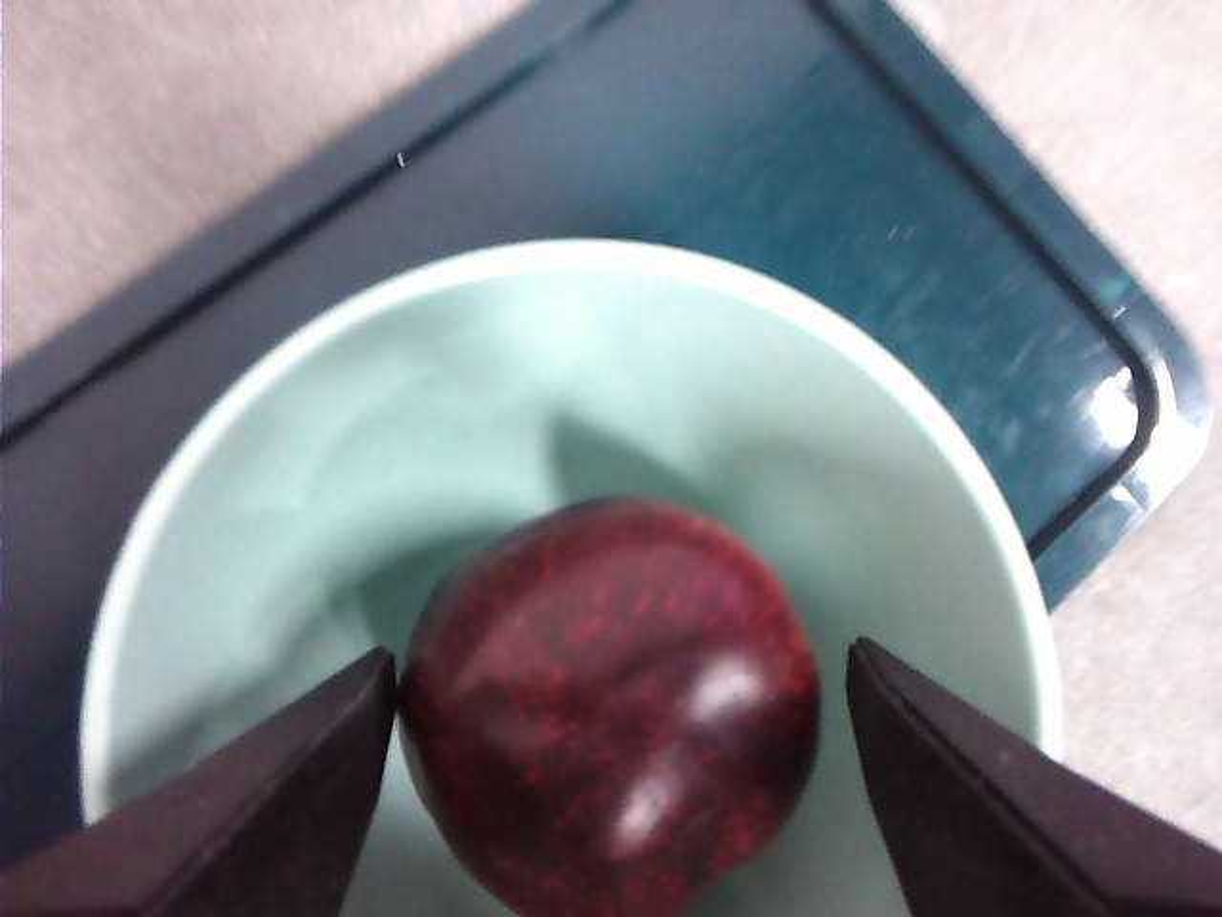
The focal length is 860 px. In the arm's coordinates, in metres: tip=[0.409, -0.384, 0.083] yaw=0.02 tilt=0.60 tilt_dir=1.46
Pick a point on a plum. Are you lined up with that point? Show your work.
Plum: pixel (611, 698)
Where the gripper would land if it went straight down: (632, 668)
Offset right in the image ≈ -0.004 m
Offset up in the image ≈ -0.004 m
Image right, in the arm's axes = (cos(yaw), sin(yaw)) = (cos(0.02), sin(0.02)) = (1.000, 0.020)
Image up, in the arm's axes = (-sin(yaw), cos(yaw)) = (-0.020, 1.000)
Move = offset right * image right + offset up * image up = -0.004 * (1.000, 0.020) + (-0.004) * (-0.020, 1.000) = (-0.004, -0.004) m
New position = tip + move = (0.409, -0.384) + (-0.004, -0.004) = (0.405, -0.388) m
Length of the move = sqrt((-0.004)^2 + (-0.004)^2) = 0.006 m
Lined up (within 0.02 m)? 0.006 < 0.02, so yes
